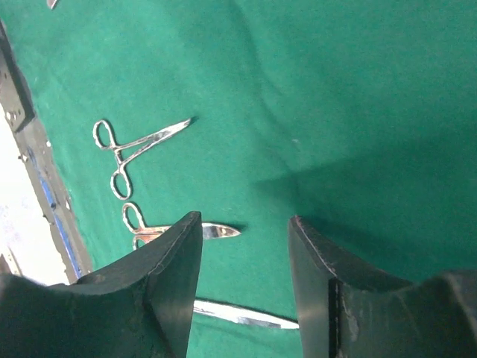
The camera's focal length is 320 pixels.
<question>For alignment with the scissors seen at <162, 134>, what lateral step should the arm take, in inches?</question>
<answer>left: 2.0 inches</answer>
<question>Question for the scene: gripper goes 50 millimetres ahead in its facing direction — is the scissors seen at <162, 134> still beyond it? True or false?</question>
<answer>true</answer>
